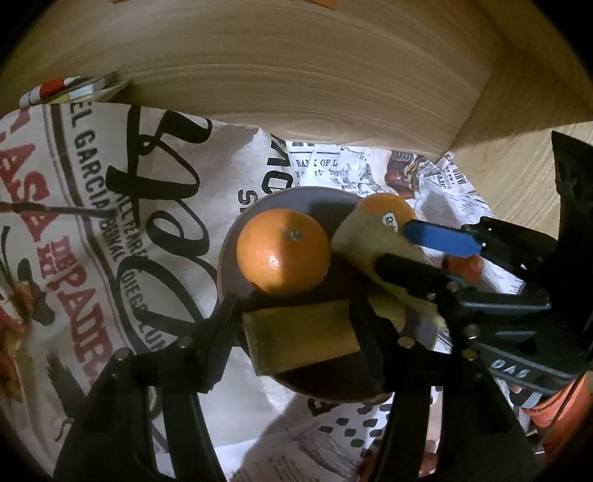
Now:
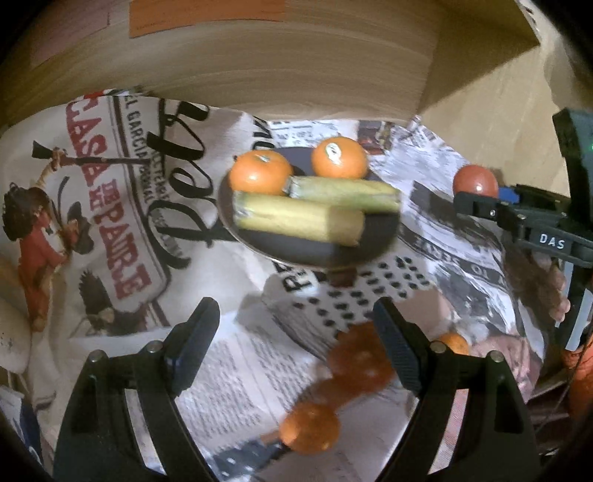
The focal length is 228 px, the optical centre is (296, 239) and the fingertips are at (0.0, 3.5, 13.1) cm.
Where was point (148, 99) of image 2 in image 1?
[110, 108]
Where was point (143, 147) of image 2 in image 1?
[102, 192]
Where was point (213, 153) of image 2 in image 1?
[211, 187]
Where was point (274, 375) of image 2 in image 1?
out of view
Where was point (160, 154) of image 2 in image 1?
[130, 199]
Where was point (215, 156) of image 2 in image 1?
[214, 192]
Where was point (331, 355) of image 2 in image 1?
[357, 472]
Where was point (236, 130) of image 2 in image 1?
[246, 154]
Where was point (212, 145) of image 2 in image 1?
[210, 176]
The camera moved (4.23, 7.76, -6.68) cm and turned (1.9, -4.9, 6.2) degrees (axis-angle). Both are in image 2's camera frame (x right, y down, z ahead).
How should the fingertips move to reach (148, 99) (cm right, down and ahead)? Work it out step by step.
In image 1: (110, 108)
Lens distortion: too large to triangulate
Estimated depth ≈ 15.3 cm
Right of the camera ≈ -14.3 cm
Down from the camera ≈ -13.4 cm
From the fingertips = (right, down, depth) − fingertips = (-14.3, -13.4, 15.3) − (0.0, 3.5, 13.1) = (-14.3, -16.9, 2.2) cm
If I closed now, would that point be between the fingertips? no
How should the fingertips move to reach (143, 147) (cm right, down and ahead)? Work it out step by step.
In image 1: (102, 192)
Lens distortion: too large to triangulate
Estimated depth ≈ 17.3 cm
Right of the camera ≈ -15.0 cm
Down from the camera ≈ -9.0 cm
From the fingertips = (right, down, depth) − fingertips = (-15.0, -9.0, 17.3) − (0.0, 3.5, 13.1) = (-15.0, -12.5, 4.2) cm
If I closed now, would that point be between the fingertips? no
